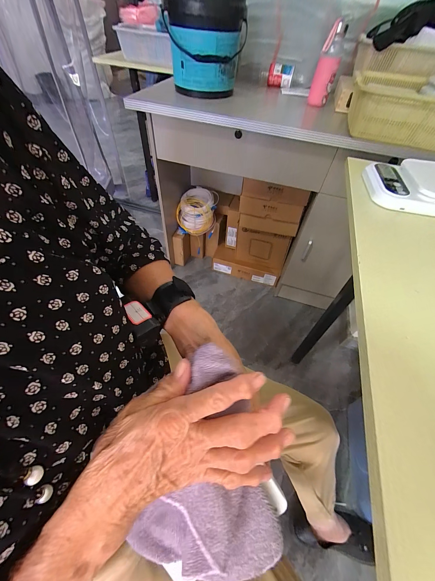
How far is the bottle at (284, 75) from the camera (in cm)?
87.3
